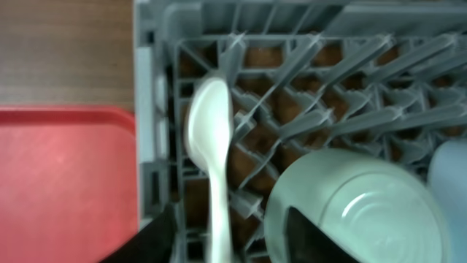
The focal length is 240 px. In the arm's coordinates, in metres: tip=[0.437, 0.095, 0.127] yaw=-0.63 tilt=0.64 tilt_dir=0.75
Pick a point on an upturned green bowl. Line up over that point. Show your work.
Upturned green bowl: at (350, 212)
Where the gripper would land: (218, 202)
Error right in the image ≈ 0.077 m
Error up in the image ≈ -0.005 m
Image right, in the arm's axes = (cos(yaw), sin(yaw)) = (cos(-0.63), sin(-0.63)) = (0.808, -0.589)
Image up, in the arm's axes = (-sin(yaw), cos(yaw)) = (0.589, 0.808)
Move = error right × image right + error up × image up = 0.077 × (0.808, -0.589) + (-0.005) × (0.589, 0.808) = (0.059, -0.049) m
Goal = tip + move = (0.437, 0.095) + (0.059, -0.049) = (0.496, 0.046) m
Length of the move = √(0.059² + (-0.049)²) = 0.077 m
Lined up before the move (within 0.02 m)? 0.077 ≥ 0.02, so no
